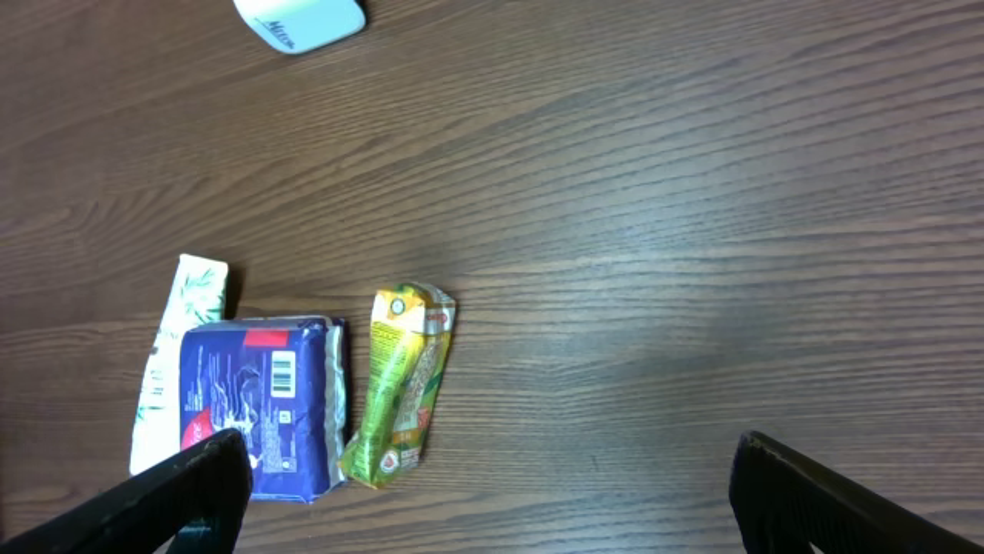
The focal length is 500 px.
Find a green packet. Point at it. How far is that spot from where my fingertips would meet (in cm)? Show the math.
Where the fingertips would meet: pixel (486, 458), depth ≈ 9.5 cm
Green packet: pixel (411, 307), depth ≈ 33.2 cm
Forward = object depth - fingertip depth = 33.2 - 9.5 = 23.7 cm
Right of the fingertips ≈ -5.0 cm
Down from the fingertips ≈ -1.4 cm
Distance = √(forward² + right² + down²) = √(23.7² + (-5.0)² + (-1.4)²) = 24.3 cm
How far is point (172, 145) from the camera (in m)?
0.479
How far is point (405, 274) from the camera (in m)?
0.398
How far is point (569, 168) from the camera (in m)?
0.362
